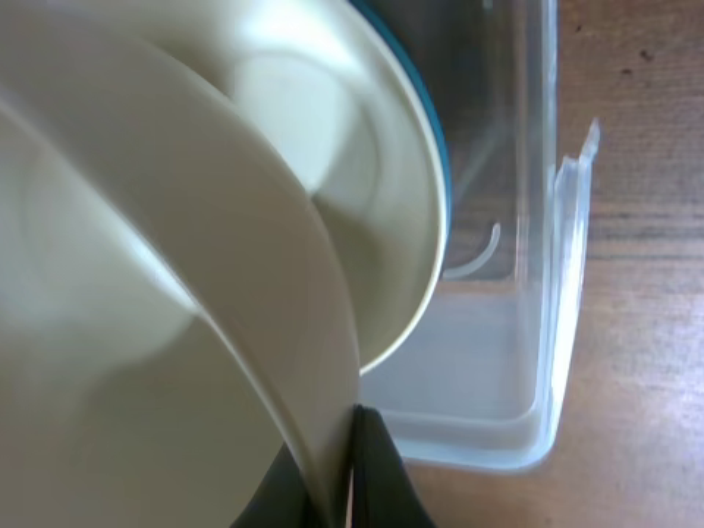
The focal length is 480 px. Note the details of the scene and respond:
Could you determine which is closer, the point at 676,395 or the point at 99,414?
the point at 99,414

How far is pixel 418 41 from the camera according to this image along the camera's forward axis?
19.8cm

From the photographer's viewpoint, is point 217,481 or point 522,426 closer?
point 217,481

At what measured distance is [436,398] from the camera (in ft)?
0.95

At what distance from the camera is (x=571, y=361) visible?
0.25 m

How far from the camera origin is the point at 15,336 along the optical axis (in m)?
0.14

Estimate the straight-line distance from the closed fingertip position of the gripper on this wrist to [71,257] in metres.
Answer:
0.11

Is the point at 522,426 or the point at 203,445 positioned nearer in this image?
the point at 203,445

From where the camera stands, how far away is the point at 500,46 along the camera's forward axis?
0.19 m

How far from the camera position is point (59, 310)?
14.9 centimetres

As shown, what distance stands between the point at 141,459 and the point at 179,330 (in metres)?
0.04

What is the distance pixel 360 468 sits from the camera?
7.0 cm

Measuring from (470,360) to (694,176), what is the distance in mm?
135

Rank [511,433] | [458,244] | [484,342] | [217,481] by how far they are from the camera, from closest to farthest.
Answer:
[217,481], [458,244], [484,342], [511,433]

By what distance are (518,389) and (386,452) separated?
0.21 m

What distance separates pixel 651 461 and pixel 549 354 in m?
0.09

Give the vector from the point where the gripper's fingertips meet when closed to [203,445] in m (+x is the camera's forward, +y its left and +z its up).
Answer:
(0.048, 0.040, -0.021)

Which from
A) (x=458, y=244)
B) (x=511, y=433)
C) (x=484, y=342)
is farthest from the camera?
(x=511, y=433)

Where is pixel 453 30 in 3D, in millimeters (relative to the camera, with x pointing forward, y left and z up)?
(192, -41, 94)

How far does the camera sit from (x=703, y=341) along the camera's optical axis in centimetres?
22.3

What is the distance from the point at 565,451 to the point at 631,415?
44 mm

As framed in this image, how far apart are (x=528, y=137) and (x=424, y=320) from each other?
0.361 feet

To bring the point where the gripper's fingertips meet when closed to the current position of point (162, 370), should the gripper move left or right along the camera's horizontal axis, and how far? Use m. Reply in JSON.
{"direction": "left", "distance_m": 0.056}

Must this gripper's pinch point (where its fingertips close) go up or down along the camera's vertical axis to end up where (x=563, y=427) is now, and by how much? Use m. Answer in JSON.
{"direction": "down", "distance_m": 0.057}

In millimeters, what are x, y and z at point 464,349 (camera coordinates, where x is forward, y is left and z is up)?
(266, -61, -47)

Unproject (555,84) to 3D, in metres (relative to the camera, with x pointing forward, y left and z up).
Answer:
(0.191, -0.080, 0.071)

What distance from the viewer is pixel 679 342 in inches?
8.94
